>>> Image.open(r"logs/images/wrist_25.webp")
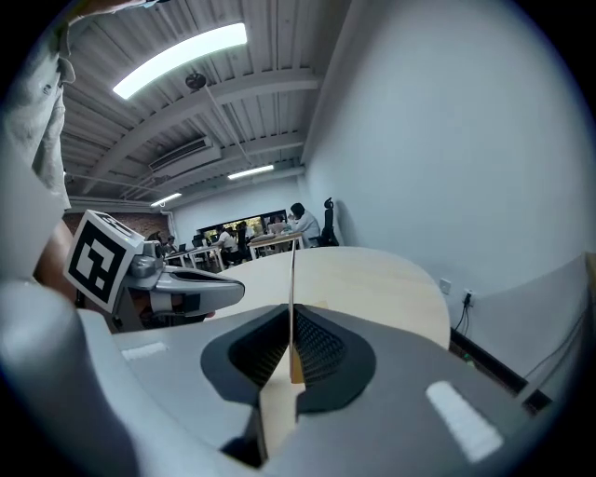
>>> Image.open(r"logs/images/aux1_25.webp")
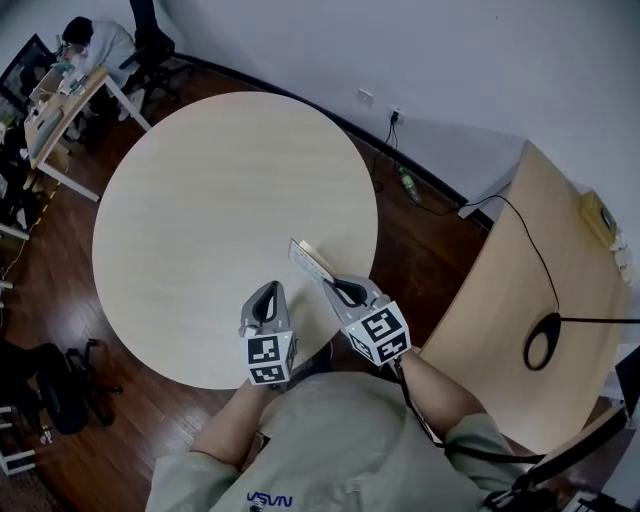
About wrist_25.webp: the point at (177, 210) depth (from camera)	3.87 meters
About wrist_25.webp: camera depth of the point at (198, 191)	3.78 meters
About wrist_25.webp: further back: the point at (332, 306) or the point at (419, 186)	The point at (419, 186)
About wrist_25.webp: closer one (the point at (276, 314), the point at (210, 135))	The point at (276, 314)
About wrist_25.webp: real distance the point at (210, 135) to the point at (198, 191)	2.29 meters
